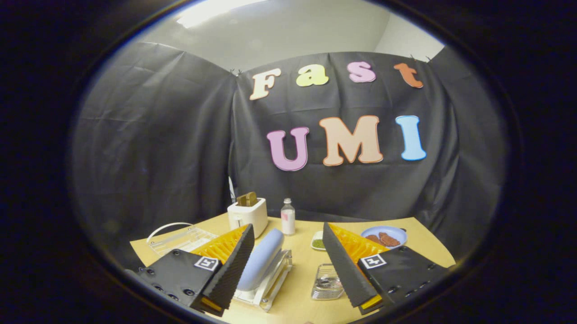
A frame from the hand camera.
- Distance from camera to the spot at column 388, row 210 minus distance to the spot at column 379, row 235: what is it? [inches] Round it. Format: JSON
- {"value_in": 9}
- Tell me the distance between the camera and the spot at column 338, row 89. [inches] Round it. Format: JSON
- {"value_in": 32}
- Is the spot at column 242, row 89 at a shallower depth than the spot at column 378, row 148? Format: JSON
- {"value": false}
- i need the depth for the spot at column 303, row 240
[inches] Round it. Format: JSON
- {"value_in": 22}
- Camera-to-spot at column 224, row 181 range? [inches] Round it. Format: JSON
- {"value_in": 42}
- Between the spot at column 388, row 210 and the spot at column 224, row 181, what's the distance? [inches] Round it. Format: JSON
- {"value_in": 46}
